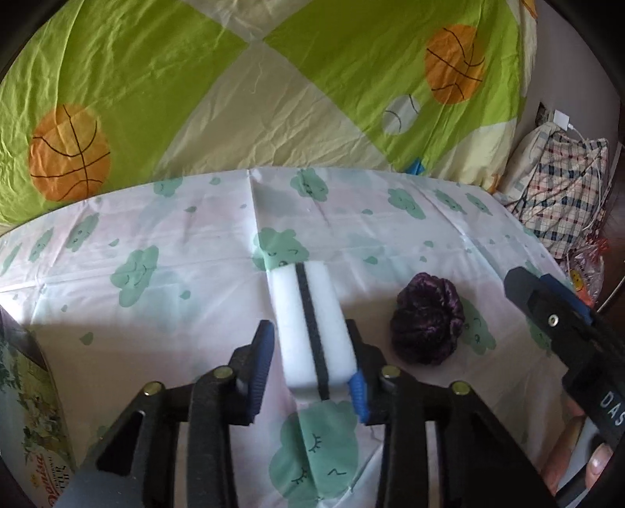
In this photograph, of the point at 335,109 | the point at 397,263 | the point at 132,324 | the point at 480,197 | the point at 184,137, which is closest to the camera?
the point at 132,324

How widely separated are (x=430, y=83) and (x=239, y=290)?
14.56 inches

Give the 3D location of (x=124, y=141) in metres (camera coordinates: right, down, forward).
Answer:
(-0.213, -0.148, 0.190)

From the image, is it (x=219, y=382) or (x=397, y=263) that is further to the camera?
(x=397, y=263)

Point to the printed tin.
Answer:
[27, 399]

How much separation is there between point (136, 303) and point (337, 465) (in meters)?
0.167

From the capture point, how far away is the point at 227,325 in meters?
0.143

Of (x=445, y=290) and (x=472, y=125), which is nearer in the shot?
(x=445, y=290)

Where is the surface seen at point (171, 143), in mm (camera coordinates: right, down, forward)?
(-163, -150, 228)

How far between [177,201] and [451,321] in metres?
0.280

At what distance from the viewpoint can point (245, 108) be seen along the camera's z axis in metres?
0.229

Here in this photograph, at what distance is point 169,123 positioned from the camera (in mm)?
205

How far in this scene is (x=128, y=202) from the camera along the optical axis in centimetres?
22.6

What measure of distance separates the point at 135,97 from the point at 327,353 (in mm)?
292

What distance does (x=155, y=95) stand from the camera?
0.544 ft

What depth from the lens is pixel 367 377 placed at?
0.075m

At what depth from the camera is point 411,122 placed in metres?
0.284

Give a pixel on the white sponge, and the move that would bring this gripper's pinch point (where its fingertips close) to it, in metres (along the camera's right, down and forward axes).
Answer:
(313, 332), offset (0.003, -0.009, -0.039)

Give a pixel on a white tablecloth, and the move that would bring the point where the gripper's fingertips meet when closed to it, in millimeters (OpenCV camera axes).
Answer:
[391,242], offset (82, -58, 87)

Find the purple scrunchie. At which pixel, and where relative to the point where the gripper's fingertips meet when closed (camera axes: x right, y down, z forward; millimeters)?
(428, 319), offset (75, -3, 0)

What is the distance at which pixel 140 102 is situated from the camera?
0.163 meters
